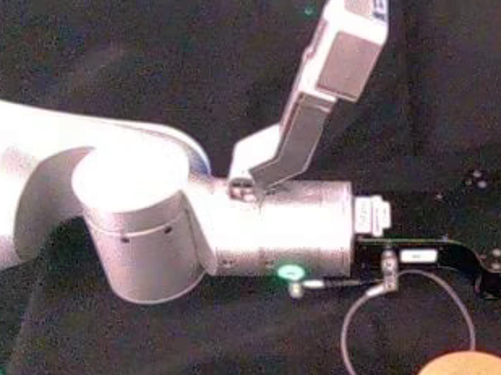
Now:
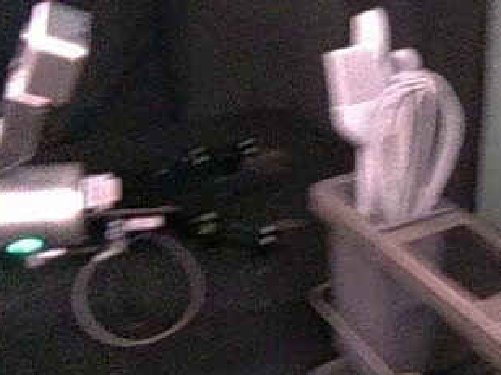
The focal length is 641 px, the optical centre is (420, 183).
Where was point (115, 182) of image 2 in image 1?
[384, 207]
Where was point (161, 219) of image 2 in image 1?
[433, 254]
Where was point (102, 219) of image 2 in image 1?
[375, 248]
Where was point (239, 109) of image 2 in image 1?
[484, 141]
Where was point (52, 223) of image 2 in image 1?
[320, 248]
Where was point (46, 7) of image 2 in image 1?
out of view
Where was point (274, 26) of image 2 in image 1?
out of view
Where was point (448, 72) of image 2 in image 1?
out of view
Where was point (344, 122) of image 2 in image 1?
out of view
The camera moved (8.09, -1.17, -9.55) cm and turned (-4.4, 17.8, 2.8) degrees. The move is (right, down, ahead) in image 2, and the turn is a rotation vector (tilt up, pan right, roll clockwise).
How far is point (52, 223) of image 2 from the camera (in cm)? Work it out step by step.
Same point in image 1: (320, 248)
Lens distortion: small
Corrected for the turn = (320, 248) rotated by (4.4, -17.8, -2.8) degrees = (102, 213)
Parallax in x = 102 − 52 = 50 px
Pixels from centre = 102 − 420 = -318 px
Depth = (focal length × move right − pixels from centre × move ahead) / parallax = (641 × 8.09 − (-318) × (-9.55)) / 50 = (5185.69 − 3036.9) / 50 = 2148.79 / 50 = 43.0 cm
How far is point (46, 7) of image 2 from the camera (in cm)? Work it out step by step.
Same point in image 1: out of view, so can't triangulate
Depth ≈ 35.6 cm
